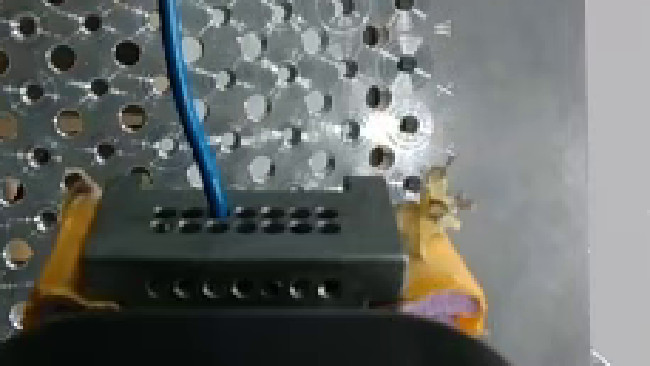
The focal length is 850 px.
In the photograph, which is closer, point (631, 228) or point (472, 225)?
point (472, 225)

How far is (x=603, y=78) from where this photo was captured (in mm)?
307

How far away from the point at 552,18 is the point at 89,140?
0.516 feet

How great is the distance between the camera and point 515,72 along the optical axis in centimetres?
29.1

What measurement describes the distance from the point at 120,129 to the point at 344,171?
7.5 centimetres

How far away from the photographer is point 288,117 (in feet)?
0.902

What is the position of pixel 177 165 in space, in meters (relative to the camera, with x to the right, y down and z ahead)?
(-0.047, -0.005, 0.268)

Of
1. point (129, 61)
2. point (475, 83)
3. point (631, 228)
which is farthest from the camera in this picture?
point (631, 228)

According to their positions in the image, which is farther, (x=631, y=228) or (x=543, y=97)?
(x=631, y=228)

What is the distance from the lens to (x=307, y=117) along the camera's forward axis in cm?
27.7

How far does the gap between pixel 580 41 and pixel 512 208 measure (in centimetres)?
6.0

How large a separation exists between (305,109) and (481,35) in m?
0.064

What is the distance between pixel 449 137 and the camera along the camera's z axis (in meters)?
0.289

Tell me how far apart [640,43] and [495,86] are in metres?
0.058

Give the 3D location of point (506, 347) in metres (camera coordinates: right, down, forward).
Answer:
(0.063, 0.057, 0.304)

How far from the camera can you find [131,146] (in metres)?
0.264

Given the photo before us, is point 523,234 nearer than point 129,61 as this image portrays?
No

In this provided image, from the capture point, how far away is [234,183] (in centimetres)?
27.4

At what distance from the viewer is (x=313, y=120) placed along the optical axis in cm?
27.7

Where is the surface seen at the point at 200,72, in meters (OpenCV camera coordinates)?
(-0.039, -0.035, 0.266)

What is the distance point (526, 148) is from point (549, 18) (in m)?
0.044

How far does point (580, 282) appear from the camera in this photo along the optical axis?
12.07 inches

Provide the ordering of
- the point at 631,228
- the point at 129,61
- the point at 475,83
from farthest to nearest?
the point at 631,228 > the point at 475,83 > the point at 129,61
